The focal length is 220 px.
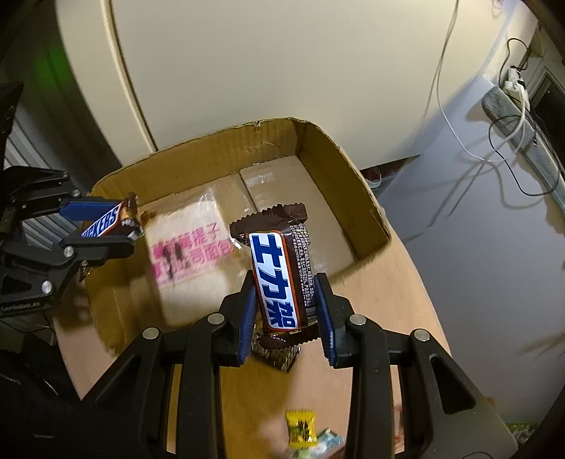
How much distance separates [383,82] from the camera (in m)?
0.238

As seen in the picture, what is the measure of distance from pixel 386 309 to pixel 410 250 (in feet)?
1.958

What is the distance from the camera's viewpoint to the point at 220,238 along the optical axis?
0.575 feet

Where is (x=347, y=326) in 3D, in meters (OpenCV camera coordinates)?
(0.025, 0.040, 0.075)

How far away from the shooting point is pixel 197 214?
0.591ft

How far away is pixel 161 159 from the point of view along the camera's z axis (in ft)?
0.611

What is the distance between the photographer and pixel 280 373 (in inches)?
6.56

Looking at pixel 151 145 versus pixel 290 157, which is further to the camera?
pixel 290 157

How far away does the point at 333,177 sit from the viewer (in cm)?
22.3

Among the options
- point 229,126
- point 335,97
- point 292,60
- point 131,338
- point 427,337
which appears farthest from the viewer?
point 335,97

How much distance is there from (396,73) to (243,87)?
0.724 feet

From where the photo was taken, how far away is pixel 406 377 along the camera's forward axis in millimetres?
56

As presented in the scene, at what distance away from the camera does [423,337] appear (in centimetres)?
6.2

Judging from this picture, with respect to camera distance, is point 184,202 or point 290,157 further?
point 290,157

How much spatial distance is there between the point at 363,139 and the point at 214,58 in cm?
30.1

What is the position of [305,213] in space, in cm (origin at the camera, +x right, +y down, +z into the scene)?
(1.2, -0.5, 11.5)

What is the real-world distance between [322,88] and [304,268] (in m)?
0.221

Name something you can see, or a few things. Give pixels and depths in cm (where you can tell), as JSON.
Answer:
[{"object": "yellow candy", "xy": [300, 425]}, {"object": "small dark wrapper", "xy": [277, 351]}, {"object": "box", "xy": [339, 184], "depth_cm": 21.8}]
